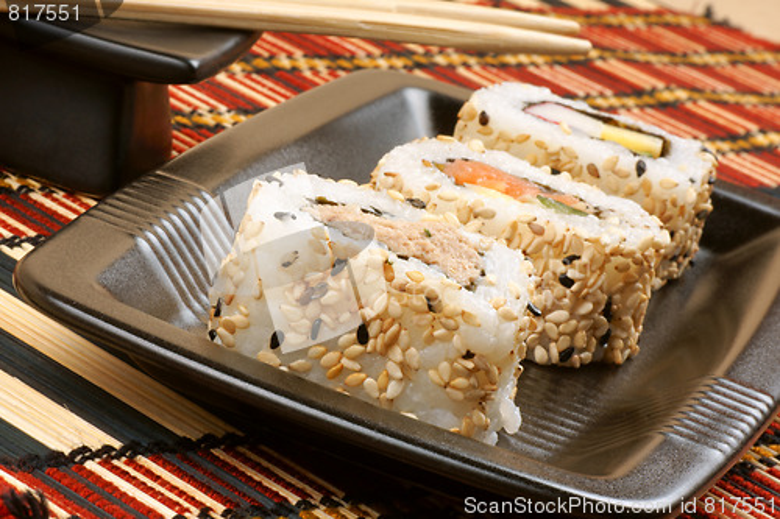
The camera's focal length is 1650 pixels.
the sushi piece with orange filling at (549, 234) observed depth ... 0.26 metres
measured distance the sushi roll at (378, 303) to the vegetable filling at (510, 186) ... 0.05 metres
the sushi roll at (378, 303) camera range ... 0.23 metres
